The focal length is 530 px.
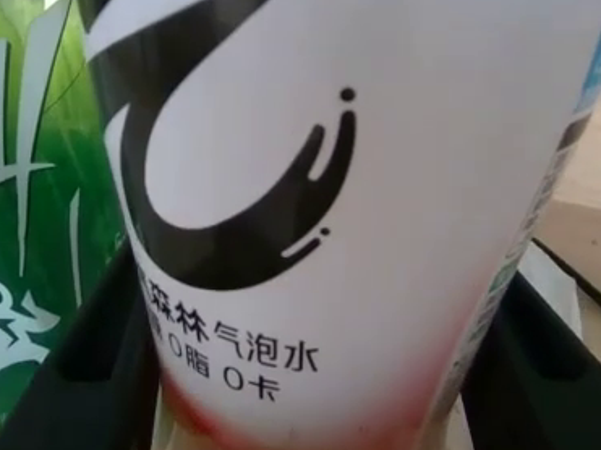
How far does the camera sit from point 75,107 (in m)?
0.100

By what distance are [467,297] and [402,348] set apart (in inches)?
0.40

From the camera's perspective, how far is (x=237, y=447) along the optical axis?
77 mm

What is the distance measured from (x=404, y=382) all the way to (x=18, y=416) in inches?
2.09

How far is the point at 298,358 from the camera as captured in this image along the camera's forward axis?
67 millimetres

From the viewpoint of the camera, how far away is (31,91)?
0.093m

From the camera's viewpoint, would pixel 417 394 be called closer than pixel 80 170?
Yes

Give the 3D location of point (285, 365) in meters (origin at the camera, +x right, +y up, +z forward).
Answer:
(-0.002, -0.018, 0.068)

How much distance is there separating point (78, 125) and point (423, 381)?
0.079 metres

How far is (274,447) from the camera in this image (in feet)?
0.248

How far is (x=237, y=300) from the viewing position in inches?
2.53

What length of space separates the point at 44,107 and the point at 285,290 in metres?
0.064

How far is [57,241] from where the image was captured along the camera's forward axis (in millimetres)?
106

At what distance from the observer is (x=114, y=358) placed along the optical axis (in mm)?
83

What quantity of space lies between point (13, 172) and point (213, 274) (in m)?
0.056

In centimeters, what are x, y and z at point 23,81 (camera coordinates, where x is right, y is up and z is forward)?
(-4.9, 2.5, 9.2)

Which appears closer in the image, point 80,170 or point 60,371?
point 60,371

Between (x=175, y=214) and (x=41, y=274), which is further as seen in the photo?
(x=41, y=274)

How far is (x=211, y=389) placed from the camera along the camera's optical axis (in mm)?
74

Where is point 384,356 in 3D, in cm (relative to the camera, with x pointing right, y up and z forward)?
(1.1, -1.7, 6.8)
